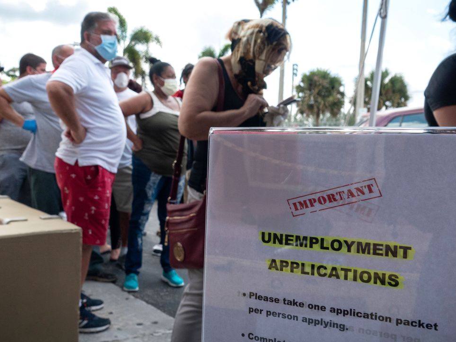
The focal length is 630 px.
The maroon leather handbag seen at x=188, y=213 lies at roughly 2.3 metres from the camera.
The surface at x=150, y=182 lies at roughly 4.4 metres from the camera.
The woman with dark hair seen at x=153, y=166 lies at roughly 4.4 metres from the camera.
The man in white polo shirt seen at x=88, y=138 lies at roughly 3.3 metres from the camera.
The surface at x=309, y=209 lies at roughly 1.5 metres from the camera.
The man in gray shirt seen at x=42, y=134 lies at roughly 4.1 metres from the camera.
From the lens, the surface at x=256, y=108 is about 2.5 metres away.
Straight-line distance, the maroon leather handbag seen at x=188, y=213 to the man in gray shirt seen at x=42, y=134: 2.1 metres.
